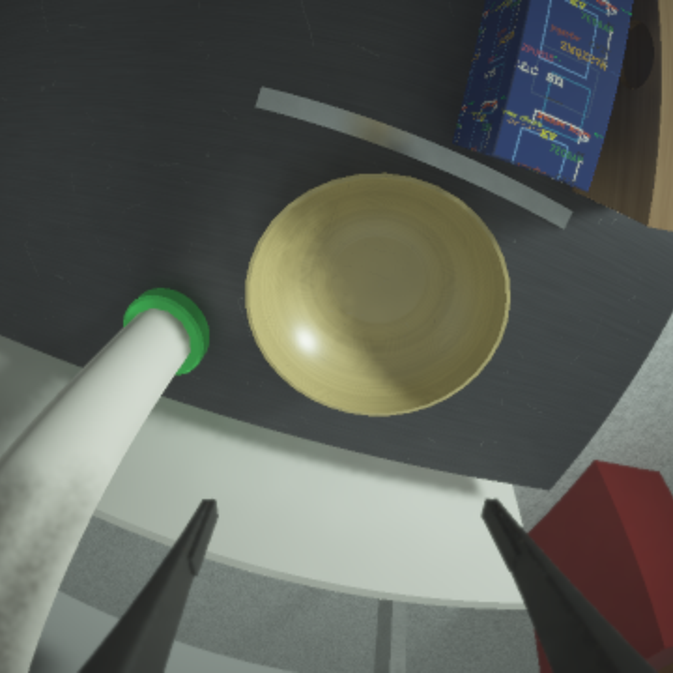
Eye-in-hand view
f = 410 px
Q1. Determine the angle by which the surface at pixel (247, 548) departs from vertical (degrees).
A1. 0

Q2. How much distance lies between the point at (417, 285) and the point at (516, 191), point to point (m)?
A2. 0.115

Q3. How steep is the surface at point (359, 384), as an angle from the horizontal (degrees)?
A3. 59

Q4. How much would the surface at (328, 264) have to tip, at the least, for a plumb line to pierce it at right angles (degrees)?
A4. 9

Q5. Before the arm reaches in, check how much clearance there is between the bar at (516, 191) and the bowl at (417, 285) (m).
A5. 0.034

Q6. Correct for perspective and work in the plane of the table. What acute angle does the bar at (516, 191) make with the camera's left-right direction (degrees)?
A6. 19

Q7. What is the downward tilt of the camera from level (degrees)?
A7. 60

